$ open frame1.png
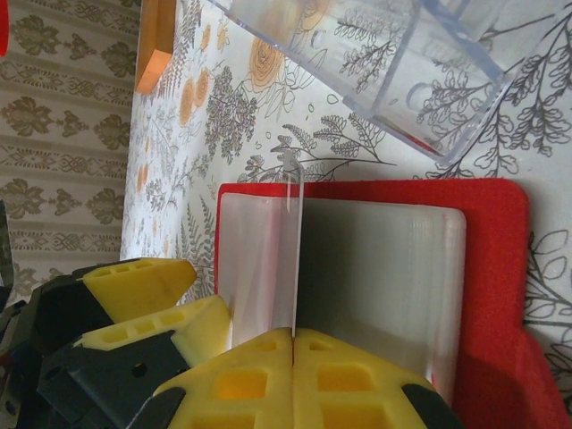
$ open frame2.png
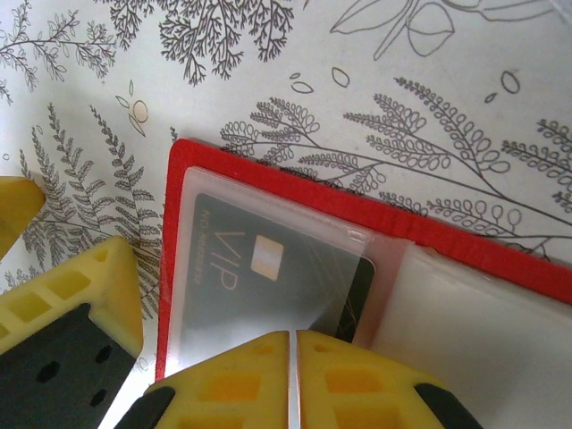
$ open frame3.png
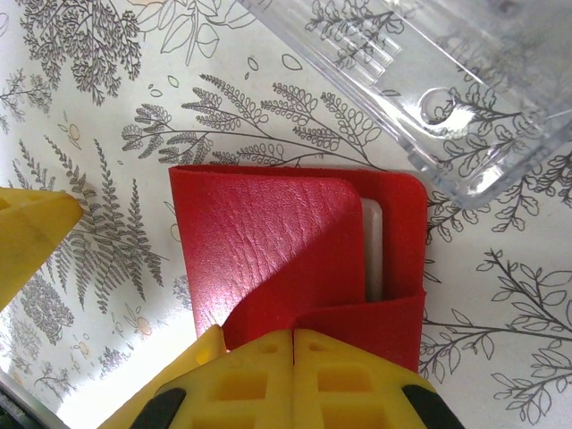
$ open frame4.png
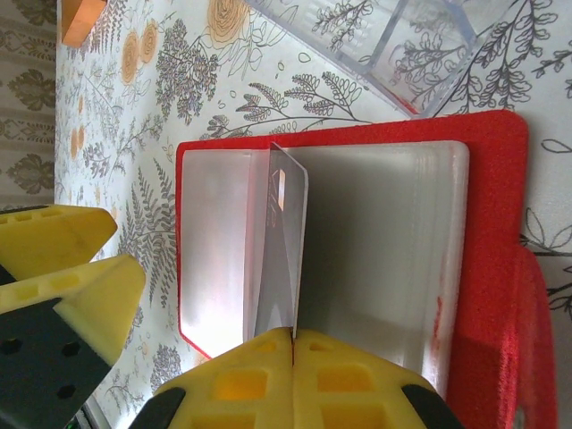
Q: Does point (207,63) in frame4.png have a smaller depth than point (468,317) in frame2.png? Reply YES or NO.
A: NO
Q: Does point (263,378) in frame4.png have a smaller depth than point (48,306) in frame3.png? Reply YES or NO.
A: YES
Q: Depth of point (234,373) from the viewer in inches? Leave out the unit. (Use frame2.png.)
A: 2.8
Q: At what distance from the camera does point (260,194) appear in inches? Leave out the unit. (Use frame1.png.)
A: 6.1
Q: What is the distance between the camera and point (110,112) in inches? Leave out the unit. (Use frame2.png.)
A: 5.0
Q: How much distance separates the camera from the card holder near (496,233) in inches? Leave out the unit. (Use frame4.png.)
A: 3.1
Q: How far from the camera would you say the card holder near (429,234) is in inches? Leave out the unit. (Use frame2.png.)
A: 3.0
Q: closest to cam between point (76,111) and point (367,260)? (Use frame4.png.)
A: point (367,260)
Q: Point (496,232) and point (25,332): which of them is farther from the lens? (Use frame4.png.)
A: point (25,332)
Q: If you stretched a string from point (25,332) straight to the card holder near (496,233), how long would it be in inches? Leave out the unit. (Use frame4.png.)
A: 5.5
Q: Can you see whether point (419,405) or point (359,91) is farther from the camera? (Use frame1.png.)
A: point (359,91)
